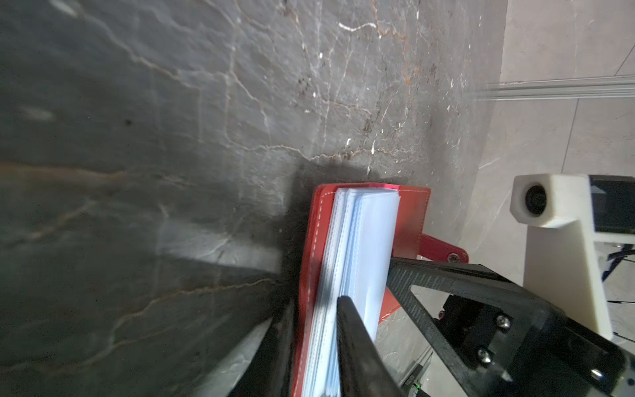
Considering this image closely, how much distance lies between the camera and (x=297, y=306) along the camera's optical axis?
4.07 inches

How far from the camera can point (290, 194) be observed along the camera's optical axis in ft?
0.305

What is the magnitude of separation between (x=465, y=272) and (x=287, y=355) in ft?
0.468

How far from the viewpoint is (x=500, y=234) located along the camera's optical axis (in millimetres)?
635

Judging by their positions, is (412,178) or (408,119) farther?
(412,178)

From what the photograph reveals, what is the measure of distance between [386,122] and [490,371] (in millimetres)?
146

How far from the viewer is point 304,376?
0.095 meters

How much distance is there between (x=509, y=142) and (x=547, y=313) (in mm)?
750

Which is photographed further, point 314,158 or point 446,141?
point 446,141

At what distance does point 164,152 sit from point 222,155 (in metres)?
0.015

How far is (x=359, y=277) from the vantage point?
108 mm

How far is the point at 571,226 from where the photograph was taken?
0.418 ft

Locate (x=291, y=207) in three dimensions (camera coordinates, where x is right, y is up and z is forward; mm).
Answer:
(-11, -8, 95)

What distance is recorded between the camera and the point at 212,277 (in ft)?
0.240

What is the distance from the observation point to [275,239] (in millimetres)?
92

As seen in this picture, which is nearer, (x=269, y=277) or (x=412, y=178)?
(x=269, y=277)

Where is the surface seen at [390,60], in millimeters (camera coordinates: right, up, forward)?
(44, 72, 135)

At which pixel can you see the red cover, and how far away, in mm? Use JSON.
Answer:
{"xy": [309, 261], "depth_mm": 90}
